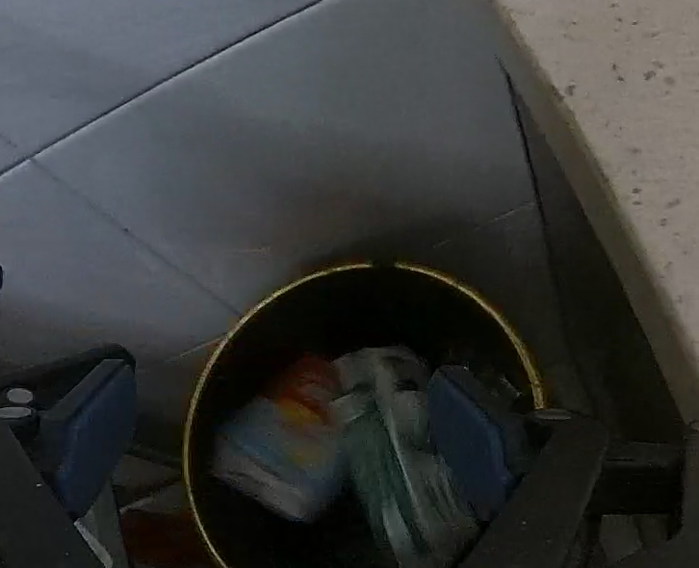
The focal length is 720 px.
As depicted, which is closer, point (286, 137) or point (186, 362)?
point (286, 137)

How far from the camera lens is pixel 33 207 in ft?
1.129

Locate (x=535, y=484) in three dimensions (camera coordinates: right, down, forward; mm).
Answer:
(22, 23, 79)

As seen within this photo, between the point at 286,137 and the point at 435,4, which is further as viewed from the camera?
the point at 286,137

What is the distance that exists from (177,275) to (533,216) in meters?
0.242

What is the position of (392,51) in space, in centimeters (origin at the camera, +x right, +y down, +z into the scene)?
(2.1, -10.7, 31.9)

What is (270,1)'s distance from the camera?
278 mm

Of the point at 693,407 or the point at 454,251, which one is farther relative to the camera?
the point at 454,251

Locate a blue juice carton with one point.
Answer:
(278, 451)

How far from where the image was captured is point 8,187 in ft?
1.067

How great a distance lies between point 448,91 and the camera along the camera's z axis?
35.5 centimetres

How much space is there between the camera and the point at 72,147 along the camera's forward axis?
315 millimetres

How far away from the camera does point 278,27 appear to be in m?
0.289

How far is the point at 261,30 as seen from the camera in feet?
0.953

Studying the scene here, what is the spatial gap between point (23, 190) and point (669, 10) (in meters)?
0.302

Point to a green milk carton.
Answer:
(395, 486)

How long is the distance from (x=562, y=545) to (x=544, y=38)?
12.1cm

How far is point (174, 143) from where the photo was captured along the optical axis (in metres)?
0.335

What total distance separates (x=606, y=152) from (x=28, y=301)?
0.376 meters
